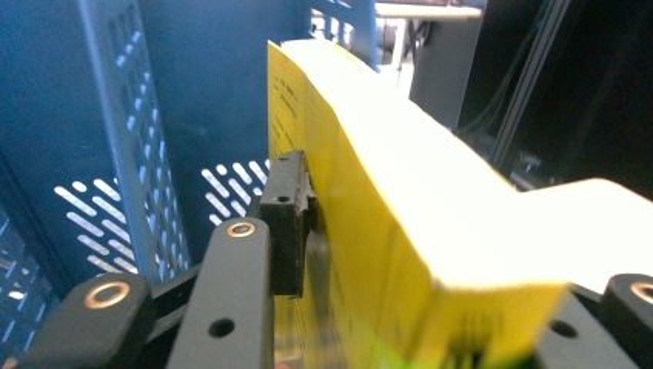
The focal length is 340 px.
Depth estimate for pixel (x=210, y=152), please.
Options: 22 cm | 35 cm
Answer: 22 cm
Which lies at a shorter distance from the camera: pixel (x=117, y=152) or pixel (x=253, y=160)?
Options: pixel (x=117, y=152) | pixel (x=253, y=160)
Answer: pixel (x=117, y=152)
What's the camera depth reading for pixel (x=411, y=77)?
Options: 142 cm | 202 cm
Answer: 202 cm
